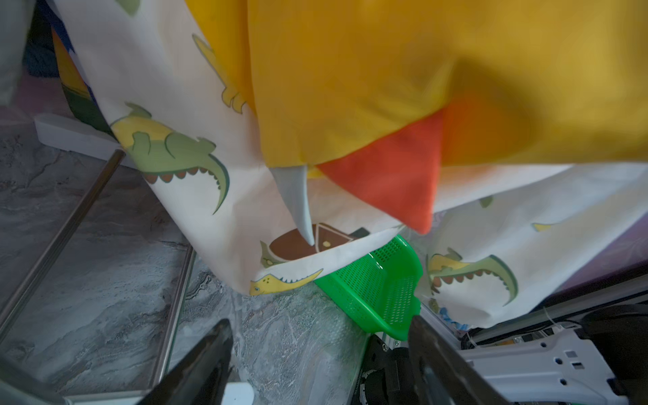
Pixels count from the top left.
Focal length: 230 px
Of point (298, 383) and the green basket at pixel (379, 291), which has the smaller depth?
Point (298, 383)
